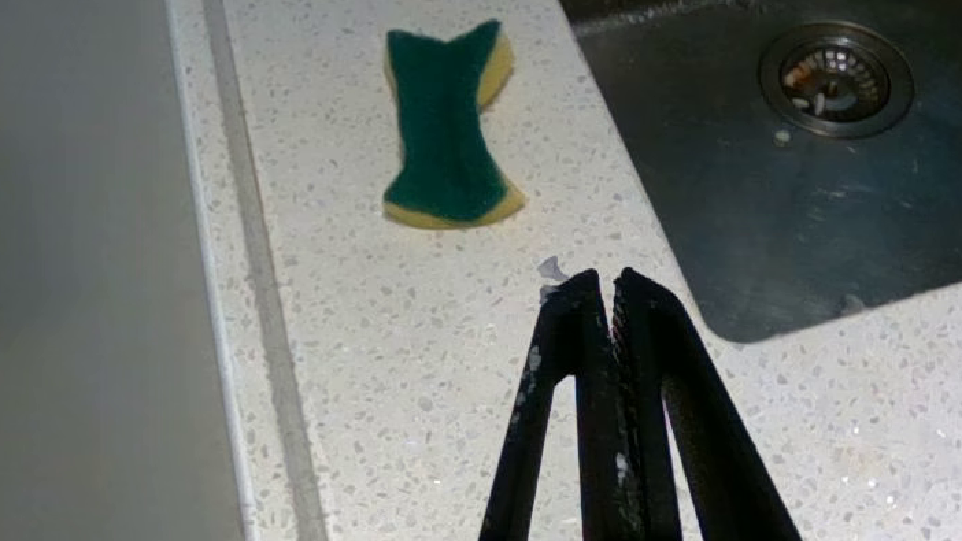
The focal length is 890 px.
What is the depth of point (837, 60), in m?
0.69
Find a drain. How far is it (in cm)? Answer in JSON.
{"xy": [837, 82], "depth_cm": 67.7}
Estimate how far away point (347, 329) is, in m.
0.32
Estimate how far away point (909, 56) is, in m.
0.69
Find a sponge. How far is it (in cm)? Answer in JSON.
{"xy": [448, 192], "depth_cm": 34.9}
